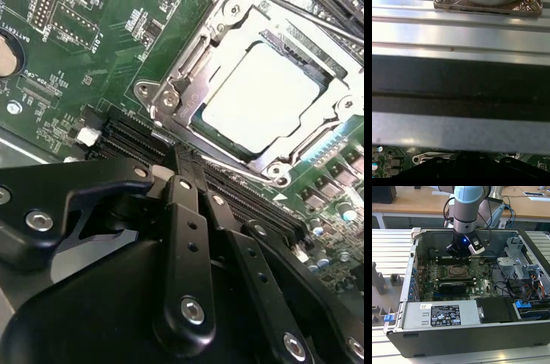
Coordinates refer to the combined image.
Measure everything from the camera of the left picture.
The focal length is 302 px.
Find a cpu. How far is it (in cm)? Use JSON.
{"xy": [262, 95], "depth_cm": 13.7}
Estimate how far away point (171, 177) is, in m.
0.123
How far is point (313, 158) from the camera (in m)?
0.163
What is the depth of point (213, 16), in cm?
12.2
